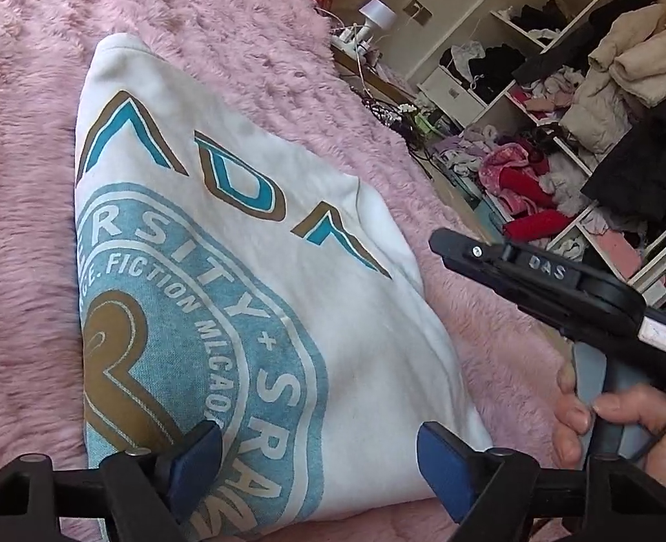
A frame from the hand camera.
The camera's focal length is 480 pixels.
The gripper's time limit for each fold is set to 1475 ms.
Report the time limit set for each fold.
The time limit for each fold is 1475 ms.

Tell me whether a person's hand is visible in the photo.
Yes, a hand is visible at the right side.

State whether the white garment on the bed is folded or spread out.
Folded

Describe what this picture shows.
A folded white garment with blue and brown printing lies on a fluffy pink cover, with a hand holding a black device at the right and messy shelves of clothes behind.

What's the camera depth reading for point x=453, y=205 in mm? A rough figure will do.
1140 mm.

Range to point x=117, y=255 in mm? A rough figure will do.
179 mm.

